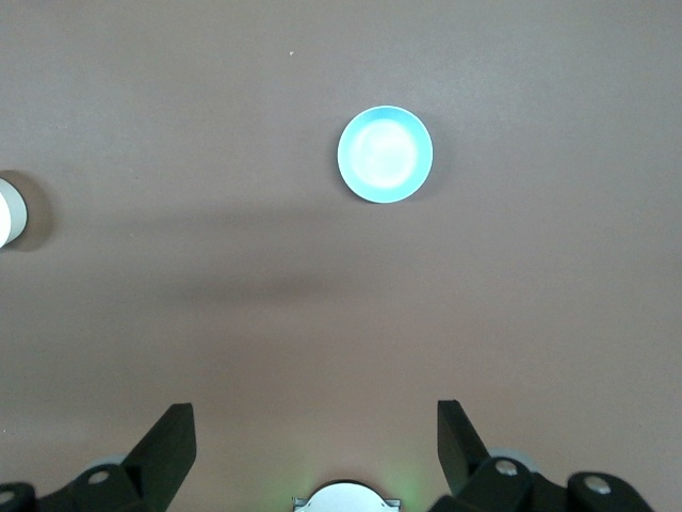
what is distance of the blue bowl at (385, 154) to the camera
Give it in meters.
About 0.557 meters
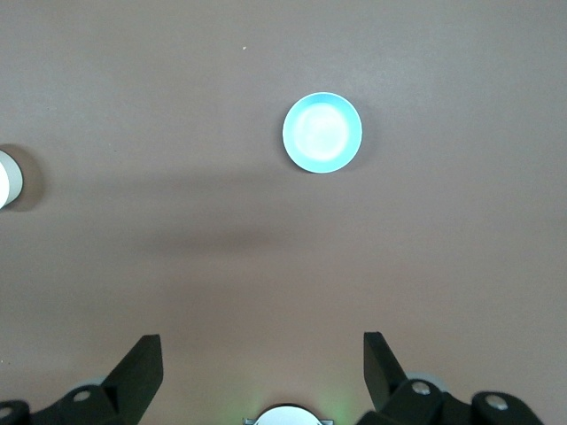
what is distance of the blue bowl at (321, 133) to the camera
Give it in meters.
About 0.555 meters
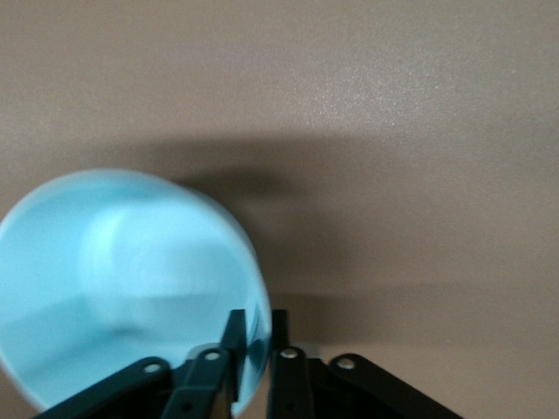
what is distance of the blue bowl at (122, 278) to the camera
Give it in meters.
About 0.173 meters
